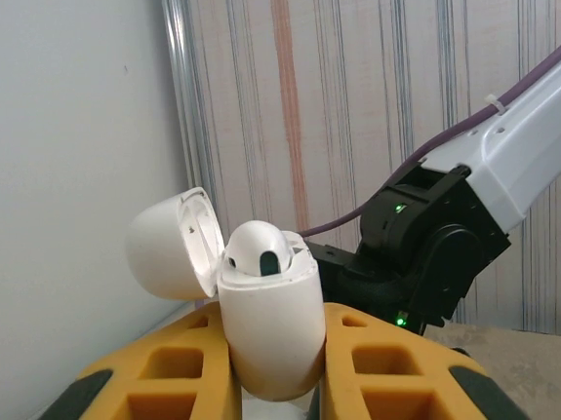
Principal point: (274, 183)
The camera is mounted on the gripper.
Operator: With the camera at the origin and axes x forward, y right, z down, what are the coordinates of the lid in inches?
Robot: (3.2, -0.8, 0.5)
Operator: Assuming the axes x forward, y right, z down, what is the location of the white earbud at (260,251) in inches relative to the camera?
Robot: (3.0, -0.1, 0.5)
